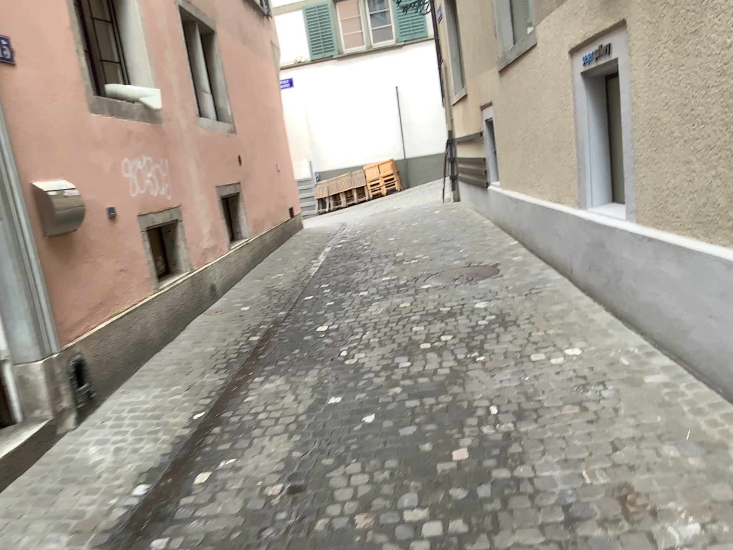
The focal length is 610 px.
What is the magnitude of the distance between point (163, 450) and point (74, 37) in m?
3.00

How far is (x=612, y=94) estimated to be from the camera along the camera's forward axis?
4.07 m

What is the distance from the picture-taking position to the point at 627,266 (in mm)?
3824

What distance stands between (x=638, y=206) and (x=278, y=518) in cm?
267

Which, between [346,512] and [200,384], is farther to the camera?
[200,384]

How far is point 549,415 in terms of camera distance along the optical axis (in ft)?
9.71

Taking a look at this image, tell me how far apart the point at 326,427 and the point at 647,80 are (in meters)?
2.54

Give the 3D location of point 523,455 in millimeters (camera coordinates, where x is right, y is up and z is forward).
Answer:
(713, -784, 2662)

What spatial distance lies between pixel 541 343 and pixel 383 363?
1.02 metres

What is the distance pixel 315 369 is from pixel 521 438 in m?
1.72

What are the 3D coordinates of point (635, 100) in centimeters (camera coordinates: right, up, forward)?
(156, 99, 347)

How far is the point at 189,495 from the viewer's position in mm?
2846

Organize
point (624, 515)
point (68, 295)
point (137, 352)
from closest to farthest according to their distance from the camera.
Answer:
point (624, 515) → point (68, 295) → point (137, 352)

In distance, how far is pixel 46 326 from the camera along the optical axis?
357 cm

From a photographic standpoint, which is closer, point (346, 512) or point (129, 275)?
point (346, 512)

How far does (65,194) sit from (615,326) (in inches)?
142

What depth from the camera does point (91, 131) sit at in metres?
4.45

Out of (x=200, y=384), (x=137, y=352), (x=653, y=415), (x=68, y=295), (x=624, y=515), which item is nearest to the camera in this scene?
(x=624, y=515)

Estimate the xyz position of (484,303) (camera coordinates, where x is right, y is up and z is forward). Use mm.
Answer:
(996, -228, 4926)

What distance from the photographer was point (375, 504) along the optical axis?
2518 mm

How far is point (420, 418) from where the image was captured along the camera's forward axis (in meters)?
3.19

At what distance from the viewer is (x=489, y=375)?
3.56m

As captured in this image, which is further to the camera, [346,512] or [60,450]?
[60,450]
